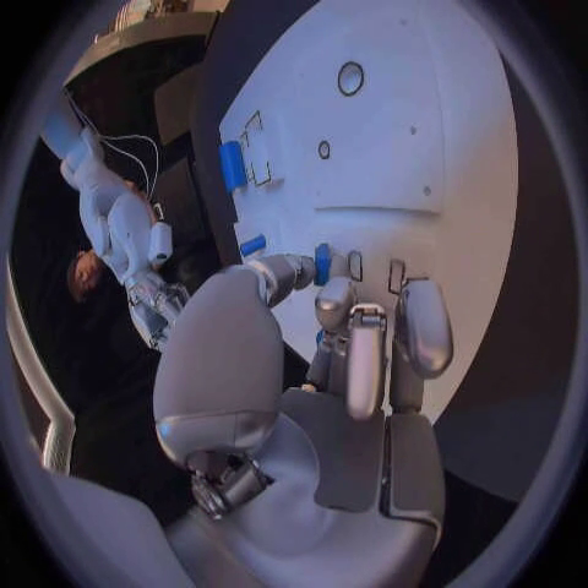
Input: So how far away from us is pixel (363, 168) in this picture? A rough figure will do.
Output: 4 in
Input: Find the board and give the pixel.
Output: (404, 136)
